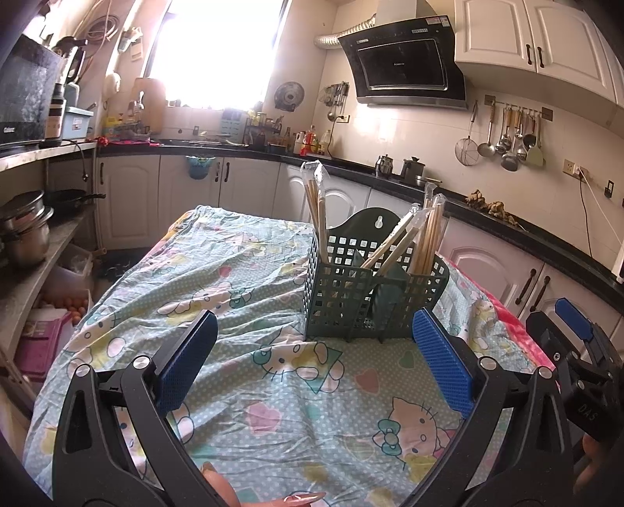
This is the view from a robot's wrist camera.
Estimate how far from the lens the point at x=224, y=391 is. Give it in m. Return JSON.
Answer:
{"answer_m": 0.19}
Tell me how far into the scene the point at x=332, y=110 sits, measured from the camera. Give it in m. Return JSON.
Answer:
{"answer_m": 1.92}
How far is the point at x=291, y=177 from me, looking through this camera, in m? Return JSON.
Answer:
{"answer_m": 1.52}
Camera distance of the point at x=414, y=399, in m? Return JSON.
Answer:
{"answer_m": 0.21}
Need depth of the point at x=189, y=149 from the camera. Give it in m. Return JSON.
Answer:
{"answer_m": 1.21}
